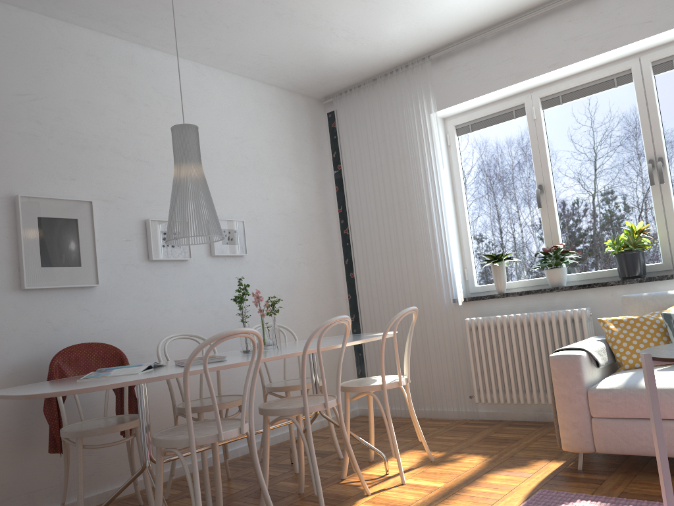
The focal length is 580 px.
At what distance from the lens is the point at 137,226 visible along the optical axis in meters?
3.80

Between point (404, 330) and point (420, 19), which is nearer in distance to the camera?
point (420, 19)

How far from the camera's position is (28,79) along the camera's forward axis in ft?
11.1

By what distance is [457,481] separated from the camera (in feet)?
9.89

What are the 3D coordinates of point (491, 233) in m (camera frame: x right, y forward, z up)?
(1.24, 4.69, 0.24)

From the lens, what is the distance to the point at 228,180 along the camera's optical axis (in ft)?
14.6

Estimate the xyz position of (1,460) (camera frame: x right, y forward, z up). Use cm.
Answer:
(-173, 301, -102)

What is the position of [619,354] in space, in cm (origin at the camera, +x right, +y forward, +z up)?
(152, 315, -49)

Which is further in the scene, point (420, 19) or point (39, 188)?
point (420, 19)

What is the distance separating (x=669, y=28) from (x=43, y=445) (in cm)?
444

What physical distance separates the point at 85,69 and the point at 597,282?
3.59m

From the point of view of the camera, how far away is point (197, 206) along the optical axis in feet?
9.33

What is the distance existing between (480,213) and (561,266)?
79 centimetres

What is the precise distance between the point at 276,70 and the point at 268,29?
674mm

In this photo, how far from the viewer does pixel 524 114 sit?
4.49 m

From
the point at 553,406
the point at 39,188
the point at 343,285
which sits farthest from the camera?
the point at 343,285

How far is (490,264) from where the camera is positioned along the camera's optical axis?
4.69m

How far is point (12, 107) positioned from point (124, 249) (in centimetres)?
102

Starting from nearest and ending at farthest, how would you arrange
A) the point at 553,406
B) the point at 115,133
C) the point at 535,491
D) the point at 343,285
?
1. the point at 535,491
2. the point at 553,406
3. the point at 115,133
4. the point at 343,285

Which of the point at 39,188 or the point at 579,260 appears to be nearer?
the point at 39,188

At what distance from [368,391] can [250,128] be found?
8.16ft

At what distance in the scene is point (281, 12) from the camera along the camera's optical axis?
379cm

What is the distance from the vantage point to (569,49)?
13.2ft
